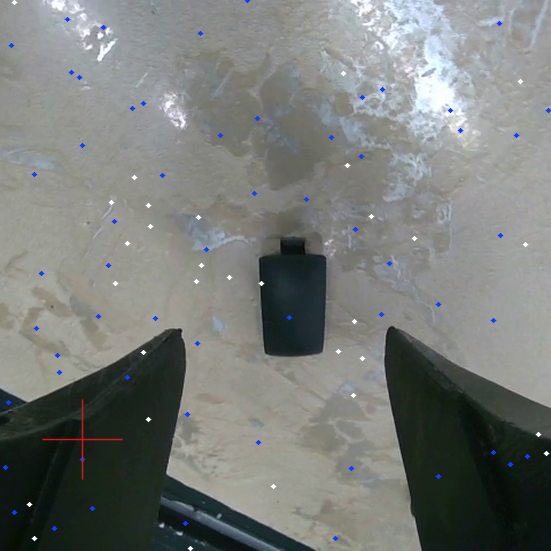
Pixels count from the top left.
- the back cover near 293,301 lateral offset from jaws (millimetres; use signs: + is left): -3
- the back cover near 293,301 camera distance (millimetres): 188
